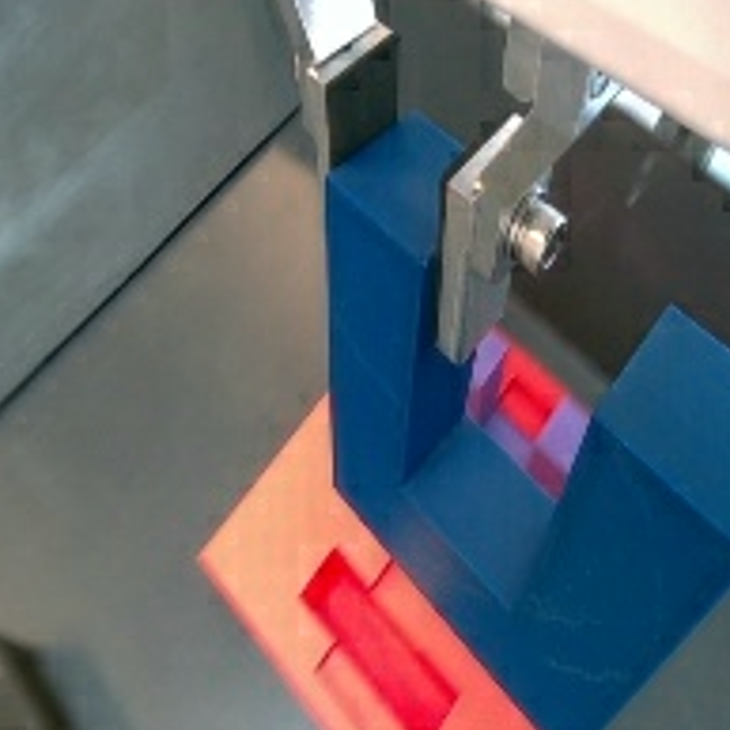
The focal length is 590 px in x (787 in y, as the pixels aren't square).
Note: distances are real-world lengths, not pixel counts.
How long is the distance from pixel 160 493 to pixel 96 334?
135 millimetres

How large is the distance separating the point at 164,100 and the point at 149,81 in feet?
0.055

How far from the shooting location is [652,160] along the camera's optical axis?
0.379m

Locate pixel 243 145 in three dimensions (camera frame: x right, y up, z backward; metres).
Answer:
(-0.117, 0.159, -0.579)

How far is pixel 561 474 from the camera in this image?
0.337m

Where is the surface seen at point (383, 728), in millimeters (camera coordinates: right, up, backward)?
(11, -159, -338)

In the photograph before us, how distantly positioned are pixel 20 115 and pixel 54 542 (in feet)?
0.866

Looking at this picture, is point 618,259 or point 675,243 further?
point 618,259

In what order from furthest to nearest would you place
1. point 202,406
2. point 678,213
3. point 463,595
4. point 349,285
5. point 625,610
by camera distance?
point 202,406 > point 678,213 > point 463,595 > point 349,285 > point 625,610

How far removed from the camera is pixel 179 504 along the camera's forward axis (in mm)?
457

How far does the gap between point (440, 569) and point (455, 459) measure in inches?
0.96

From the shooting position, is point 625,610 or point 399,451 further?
point 399,451

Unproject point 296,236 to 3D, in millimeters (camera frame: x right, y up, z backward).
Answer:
(-62, 88, -547)

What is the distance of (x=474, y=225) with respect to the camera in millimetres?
109

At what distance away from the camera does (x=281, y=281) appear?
0.529 metres

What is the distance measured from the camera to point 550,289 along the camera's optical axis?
19.10 inches

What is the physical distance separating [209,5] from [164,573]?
38.8 cm

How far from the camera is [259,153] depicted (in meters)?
0.588

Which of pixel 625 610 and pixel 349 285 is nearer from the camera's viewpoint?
pixel 625 610

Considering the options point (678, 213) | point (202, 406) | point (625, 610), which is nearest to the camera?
point (625, 610)

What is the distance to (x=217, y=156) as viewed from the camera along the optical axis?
567mm

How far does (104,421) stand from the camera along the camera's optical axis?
0.488m

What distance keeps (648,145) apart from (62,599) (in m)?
0.473
